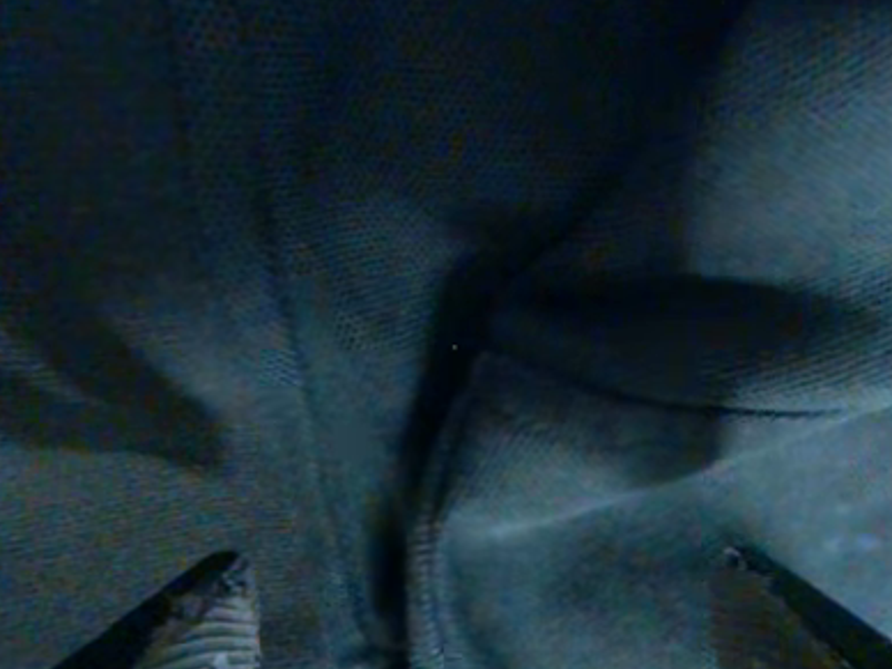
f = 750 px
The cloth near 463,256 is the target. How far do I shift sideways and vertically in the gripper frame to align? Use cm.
It's 0.2 cm left and 3.6 cm up.
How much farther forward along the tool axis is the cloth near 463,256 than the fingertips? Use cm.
About 2.3 cm, forward only.
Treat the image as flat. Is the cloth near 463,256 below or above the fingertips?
In the image, the cloth near 463,256 is above the fingertips.
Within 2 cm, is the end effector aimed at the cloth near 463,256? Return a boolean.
False
